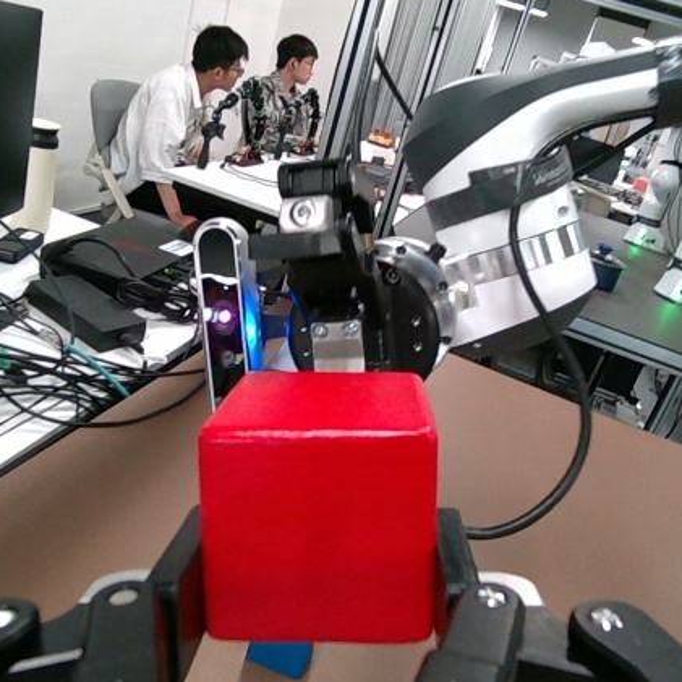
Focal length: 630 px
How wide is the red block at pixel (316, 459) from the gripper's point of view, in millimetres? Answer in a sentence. That'd be about 48 millimeters.
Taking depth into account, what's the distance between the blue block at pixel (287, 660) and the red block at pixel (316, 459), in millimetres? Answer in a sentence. The distance is about 471 millimeters.
